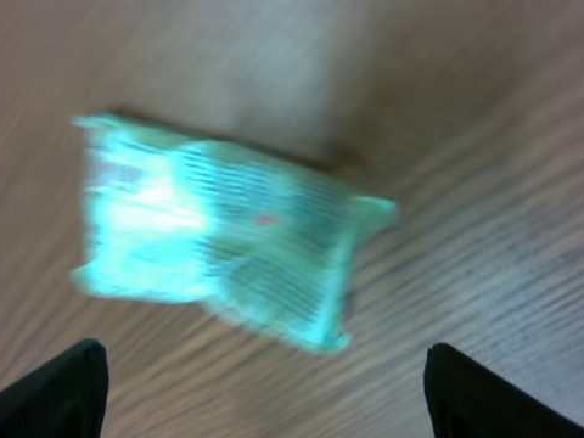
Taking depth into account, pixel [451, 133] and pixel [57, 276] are 20.0 cm apart.
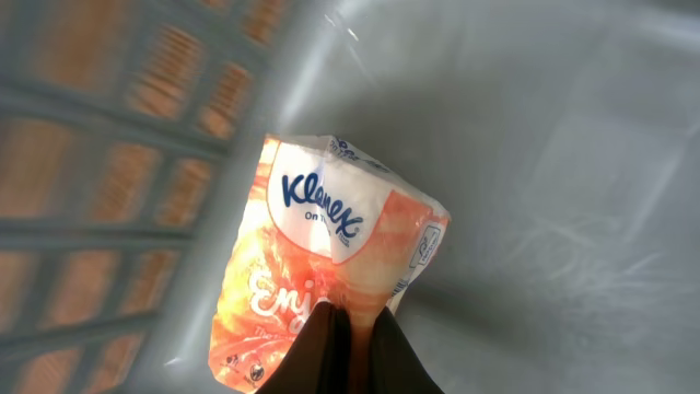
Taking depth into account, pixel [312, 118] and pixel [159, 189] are 6.2 cm apart.
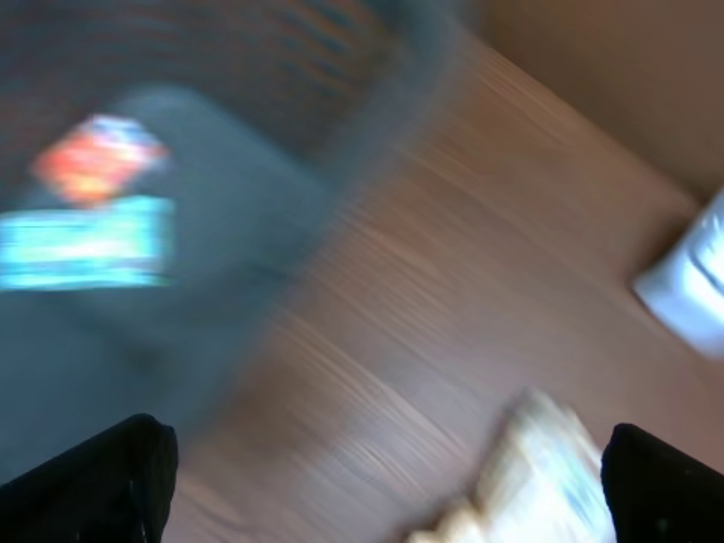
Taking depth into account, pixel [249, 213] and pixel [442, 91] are 25.5 cm apart.
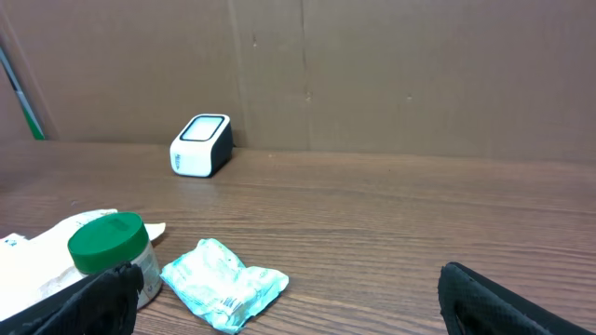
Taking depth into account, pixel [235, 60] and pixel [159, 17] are 18.4 cm apart.
